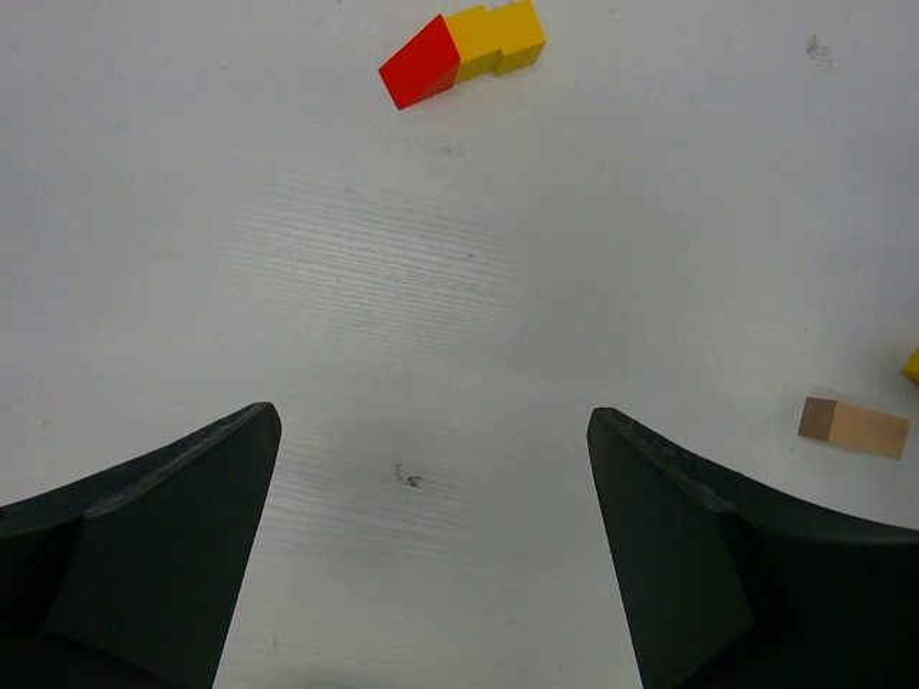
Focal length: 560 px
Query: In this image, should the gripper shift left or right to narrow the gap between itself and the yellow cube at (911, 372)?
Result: right
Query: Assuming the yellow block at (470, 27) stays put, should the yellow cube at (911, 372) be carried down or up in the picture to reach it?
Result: up
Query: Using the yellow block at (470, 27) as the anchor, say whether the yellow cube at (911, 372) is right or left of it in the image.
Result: right
